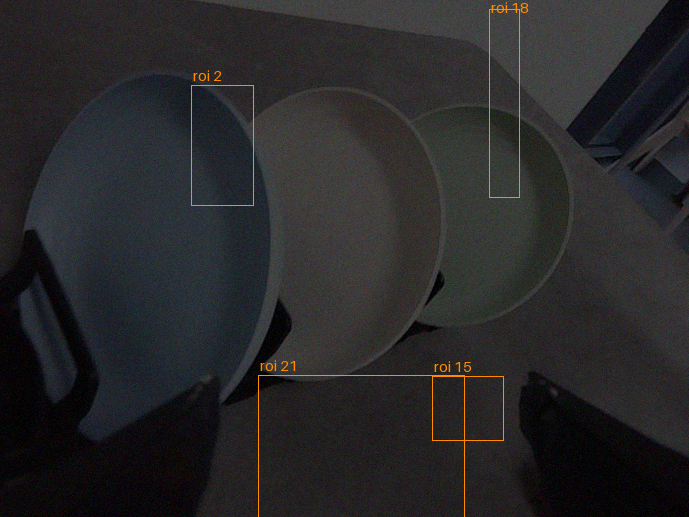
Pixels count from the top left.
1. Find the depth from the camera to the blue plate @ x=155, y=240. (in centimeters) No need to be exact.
approx. 36 cm
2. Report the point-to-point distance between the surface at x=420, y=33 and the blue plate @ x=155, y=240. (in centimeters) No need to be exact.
approx. 77 cm
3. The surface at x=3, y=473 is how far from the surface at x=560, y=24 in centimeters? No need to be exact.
approx. 118 cm
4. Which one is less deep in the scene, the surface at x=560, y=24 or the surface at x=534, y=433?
the surface at x=534, y=433
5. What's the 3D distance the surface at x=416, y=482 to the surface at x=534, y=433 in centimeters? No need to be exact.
approx. 33 cm
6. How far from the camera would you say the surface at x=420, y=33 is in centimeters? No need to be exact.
approx. 100 cm
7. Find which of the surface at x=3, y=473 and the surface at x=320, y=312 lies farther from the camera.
the surface at x=320, y=312
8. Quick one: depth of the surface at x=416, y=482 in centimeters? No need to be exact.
approx. 42 cm
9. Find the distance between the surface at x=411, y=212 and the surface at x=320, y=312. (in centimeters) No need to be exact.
approx. 9 cm
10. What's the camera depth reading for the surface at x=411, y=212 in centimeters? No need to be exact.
approx. 38 cm
